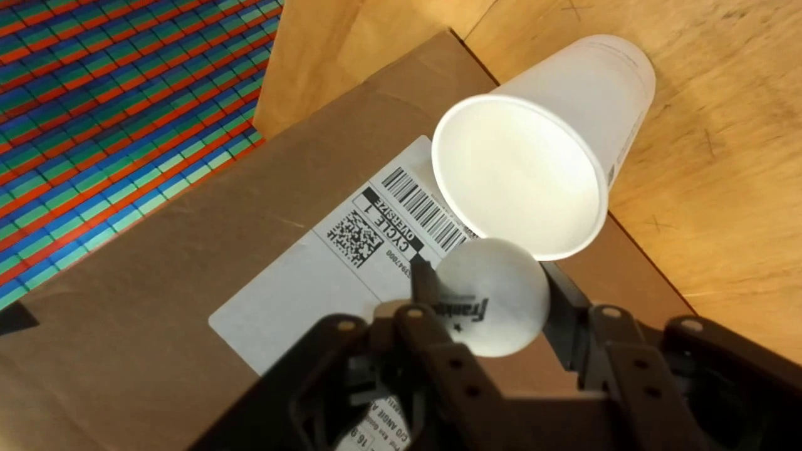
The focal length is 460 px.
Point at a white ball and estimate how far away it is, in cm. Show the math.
Location: (502, 282)
Endpoints: (488, 239), (499, 357)
Apparent size = sqrt((499 - 488)**2 + (357 - 239)**2) = 119 px
Real size ~ 3.8 cm
Depth = focal length * real size / apparent size = 460 * 3.8 / 119 = 14.7 cm
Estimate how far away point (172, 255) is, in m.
0.19
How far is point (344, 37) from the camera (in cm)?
37.9
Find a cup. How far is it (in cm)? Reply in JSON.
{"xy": [601, 107], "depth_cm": 19.6}
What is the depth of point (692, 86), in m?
0.24
